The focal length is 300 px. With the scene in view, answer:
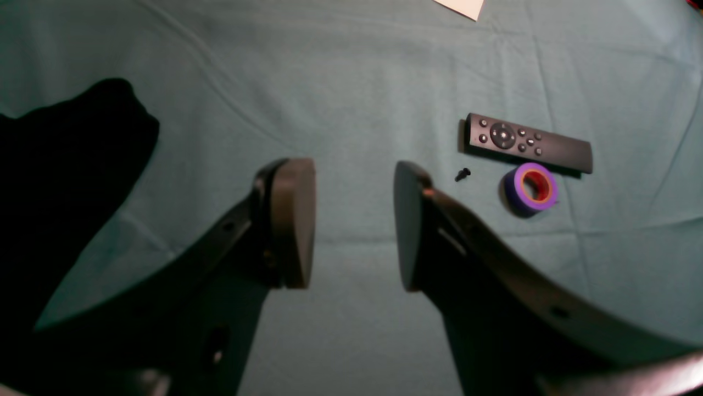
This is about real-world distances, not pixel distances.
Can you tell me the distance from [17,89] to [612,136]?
0.619 metres

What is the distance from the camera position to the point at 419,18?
0.355 meters

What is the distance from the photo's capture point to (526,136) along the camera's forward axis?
330 mm

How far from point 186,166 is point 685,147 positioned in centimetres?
63.3

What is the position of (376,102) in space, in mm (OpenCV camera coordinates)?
(25, -99, 311)

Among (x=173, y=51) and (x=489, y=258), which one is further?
(x=173, y=51)

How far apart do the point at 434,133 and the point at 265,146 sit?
0.173 m

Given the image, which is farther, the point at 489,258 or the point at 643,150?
the point at 643,150

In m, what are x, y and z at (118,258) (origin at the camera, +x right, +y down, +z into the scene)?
(-0.174, 0.044, 0.222)

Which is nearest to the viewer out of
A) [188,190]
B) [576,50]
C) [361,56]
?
[188,190]

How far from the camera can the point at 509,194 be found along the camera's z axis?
12.39 inches

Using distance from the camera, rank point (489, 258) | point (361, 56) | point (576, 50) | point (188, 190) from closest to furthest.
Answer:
point (489, 258), point (188, 190), point (361, 56), point (576, 50)

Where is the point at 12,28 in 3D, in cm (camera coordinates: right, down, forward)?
(-28.2, -14.1, 24.2)

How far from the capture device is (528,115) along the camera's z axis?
35.8cm

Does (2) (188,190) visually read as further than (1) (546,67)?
No

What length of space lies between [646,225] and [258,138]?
1.505 ft

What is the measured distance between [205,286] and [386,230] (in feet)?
0.741

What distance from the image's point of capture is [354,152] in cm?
29.1

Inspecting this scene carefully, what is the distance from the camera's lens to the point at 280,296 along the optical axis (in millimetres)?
242

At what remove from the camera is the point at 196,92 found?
267mm

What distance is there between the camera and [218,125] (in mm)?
265

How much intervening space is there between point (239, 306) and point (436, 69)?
1.116 feet

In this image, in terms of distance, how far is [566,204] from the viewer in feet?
1.106
